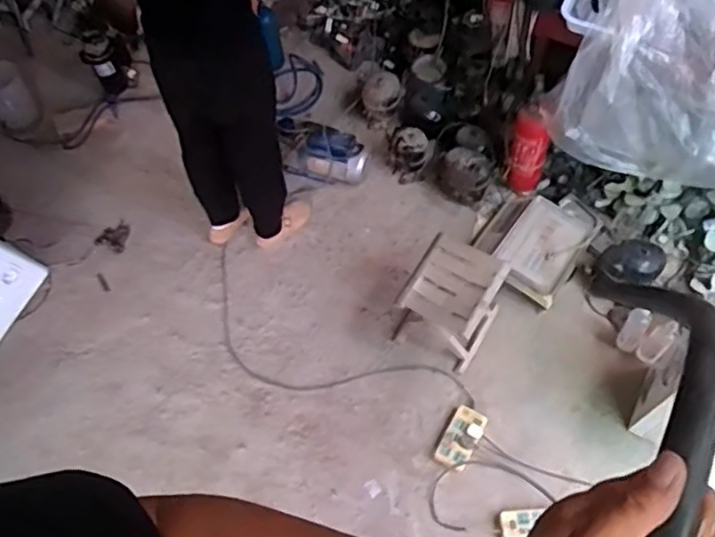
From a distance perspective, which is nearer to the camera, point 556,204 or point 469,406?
point 469,406

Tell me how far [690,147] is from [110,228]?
5.933 feet

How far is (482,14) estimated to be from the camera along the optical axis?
225.4 centimetres

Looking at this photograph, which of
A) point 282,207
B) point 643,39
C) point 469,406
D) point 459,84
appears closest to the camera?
point 643,39

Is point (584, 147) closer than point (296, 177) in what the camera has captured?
Yes

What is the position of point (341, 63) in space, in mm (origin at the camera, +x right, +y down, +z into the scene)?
(-64, -799, 2521)

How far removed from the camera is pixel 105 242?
2.181 meters

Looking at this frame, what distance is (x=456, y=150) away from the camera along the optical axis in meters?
2.146

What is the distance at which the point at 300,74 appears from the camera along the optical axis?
250.6 centimetres

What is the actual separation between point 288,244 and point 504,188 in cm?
75.2

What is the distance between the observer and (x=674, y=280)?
2007 millimetres

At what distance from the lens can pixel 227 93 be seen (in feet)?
5.910

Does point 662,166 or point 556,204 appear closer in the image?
point 662,166

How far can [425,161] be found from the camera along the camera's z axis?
2.275m

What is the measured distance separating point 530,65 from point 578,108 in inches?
20.94

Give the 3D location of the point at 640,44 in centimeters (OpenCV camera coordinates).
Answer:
(73.3, -57.9, 167.5)

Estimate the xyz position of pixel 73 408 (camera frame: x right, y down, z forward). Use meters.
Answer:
(-0.862, 0.425, 1.962)

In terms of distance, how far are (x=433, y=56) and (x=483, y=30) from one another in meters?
0.196

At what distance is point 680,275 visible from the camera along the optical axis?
6.588 ft

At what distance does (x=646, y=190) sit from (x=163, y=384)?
1.647 metres

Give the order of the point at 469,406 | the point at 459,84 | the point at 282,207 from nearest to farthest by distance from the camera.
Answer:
the point at 469,406
the point at 282,207
the point at 459,84

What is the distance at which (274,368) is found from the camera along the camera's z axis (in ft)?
6.553

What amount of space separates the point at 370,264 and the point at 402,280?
0.417ft
